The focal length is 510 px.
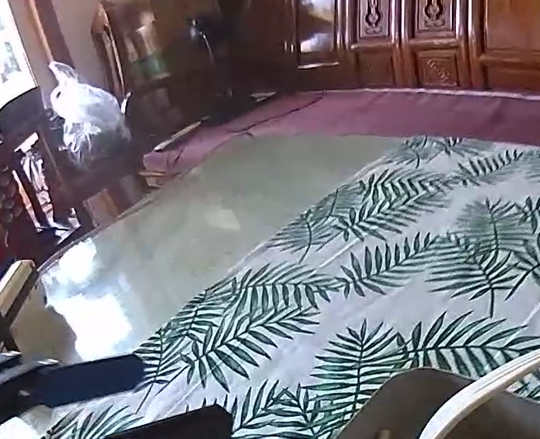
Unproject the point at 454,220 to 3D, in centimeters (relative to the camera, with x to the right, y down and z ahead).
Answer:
(17.4, -0.2, 46.4)

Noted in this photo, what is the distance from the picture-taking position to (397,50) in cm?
142.8

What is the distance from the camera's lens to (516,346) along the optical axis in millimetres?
299

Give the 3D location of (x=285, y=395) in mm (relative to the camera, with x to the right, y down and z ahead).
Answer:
(9, 120, 337)

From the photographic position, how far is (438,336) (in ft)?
1.096

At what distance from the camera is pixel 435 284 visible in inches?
15.24

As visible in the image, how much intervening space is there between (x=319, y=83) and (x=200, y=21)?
0.481 m

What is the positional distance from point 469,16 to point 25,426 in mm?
1305

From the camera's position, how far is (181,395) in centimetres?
37.9

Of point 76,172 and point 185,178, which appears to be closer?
point 185,178

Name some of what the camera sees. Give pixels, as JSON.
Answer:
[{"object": "white fork", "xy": [464, 409]}]

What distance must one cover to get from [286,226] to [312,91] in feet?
4.065

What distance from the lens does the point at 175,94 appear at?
1.768 m

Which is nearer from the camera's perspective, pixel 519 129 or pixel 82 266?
pixel 82 266

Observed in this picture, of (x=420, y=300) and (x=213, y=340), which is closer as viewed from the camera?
(x=420, y=300)

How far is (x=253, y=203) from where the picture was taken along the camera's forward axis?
0.666 metres

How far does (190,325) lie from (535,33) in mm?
1093

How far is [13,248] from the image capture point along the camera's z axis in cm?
111.3
